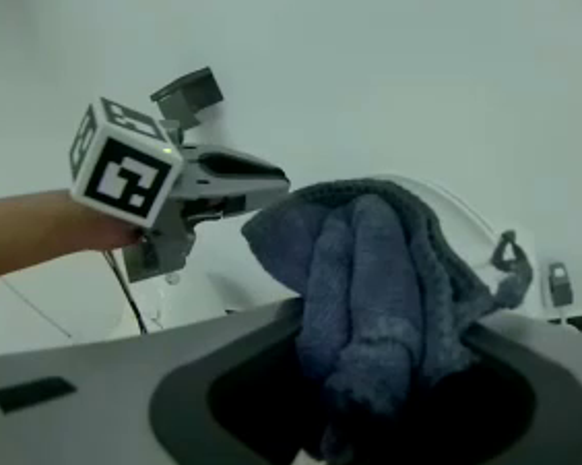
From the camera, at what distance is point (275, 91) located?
72.8 centimetres

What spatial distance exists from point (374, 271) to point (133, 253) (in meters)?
0.283

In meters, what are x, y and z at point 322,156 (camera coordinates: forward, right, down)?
(0.777, 0.078, -0.192)

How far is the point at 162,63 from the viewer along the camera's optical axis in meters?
0.873

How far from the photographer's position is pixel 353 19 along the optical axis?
0.517 m

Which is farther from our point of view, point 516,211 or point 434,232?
point 516,211

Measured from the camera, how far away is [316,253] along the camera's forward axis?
103 mm

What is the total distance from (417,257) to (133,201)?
0.209 m

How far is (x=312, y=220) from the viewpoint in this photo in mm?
110

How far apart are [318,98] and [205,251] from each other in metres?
0.937

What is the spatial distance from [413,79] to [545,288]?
630mm

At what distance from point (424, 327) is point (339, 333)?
2.3cm

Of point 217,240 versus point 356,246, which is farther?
point 217,240

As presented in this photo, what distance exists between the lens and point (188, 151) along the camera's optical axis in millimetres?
298

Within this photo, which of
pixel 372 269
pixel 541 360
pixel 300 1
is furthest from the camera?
pixel 300 1

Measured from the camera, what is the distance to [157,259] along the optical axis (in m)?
0.298

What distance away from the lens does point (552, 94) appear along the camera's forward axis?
0.405m

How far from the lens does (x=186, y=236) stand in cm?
29.1

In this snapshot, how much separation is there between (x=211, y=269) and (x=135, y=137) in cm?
133.3

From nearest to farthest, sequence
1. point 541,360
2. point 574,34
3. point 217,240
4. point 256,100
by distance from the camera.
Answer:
point 541,360, point 574,34, point 256,100, point 217,240

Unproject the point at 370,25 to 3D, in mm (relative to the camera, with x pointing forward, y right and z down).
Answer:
(508, 142, -403)

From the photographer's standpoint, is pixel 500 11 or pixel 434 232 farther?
pixel 500 11

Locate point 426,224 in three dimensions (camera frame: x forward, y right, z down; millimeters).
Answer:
(96, 44, -1)
